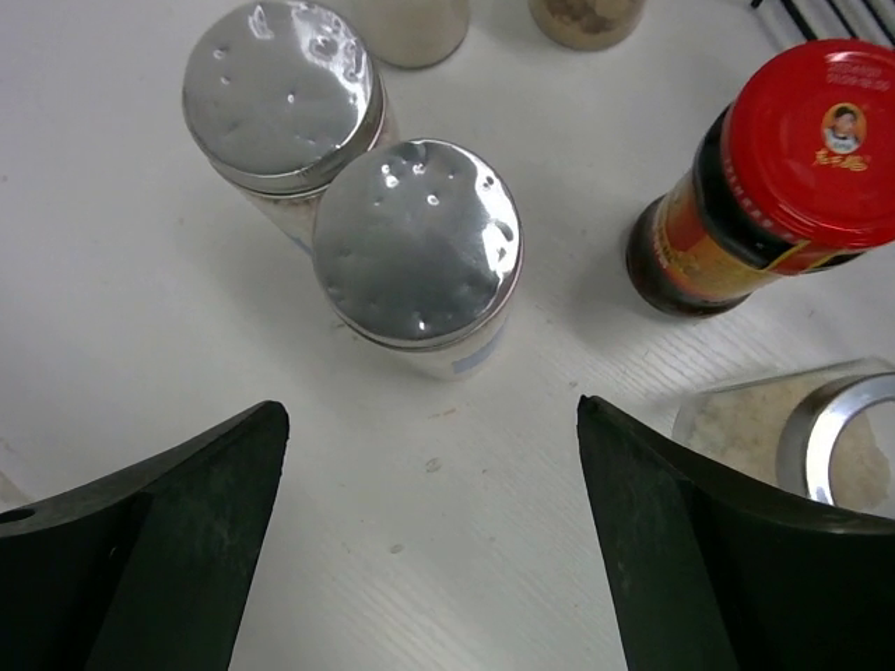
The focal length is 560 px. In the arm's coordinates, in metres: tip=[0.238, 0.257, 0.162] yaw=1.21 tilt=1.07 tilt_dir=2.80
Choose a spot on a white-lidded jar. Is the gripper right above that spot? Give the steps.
White-lidded jar: pixel (417, 229)
Where the gripper would land: (455, 428)
Gap right in the picture ≈ -0.002 m
Gap up in the picture ≈ 0.046 m
Picture right, in the arm's axes = (cos(yaw), sin(yaw)) = (cos(1.21), sin(1.21)) = (0.353, 0.936)
Picture up, in the arm's axes = (-sin(yaw), cos(yaw)) = (-0.936, 0.353)
Move = gap right × picture right + gap up × picture up = -0.002 × (0.353, 0.936) + 0.046 × (-0.936, 0.353) = (-0.044, 0.014) m
Goal = tip + move = (0.238, 0.257) + (-0.044, 0.014) = (0.194, 0.271) m
Length of the move = √((-0.044)² + 0.014²) = 0.046 m
Lined up (within 0.02 m)? 0.046 ≥ 0.02, so no
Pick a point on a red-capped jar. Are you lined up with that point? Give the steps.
Red-capped jar: pixel (788, 192)
Where the gripper would land: (455, 428)
Gap right in the picture ≈ 0.103 m
Gap up in the picture ≈ 0.060 m
Picture right, in the arm's axes = (cos(yaw), sin(yaw)) = (cos(1.21), sin(1.21)) = (0.353, 0.936)
Picture up, in the arm's axes = (-sin(yaw), cos(yaw)) = (-0.936, 0.353)
Move = gap right × picture right + gap up × picture up = 0.103 × (0.353, 0.936) + 0.060 × (-0.936, 0.353) = (-0.020, 0.118) m
Goal = tip + move = (0.238, 0.257) + (-0.020, 0.118) = (0.218, 0.375) m
Length of the move = √((-0.020)² + 0.118²) = 0.120 m
Lined up (within 0.02 m)? 0.120 ≥ 0.02, so no
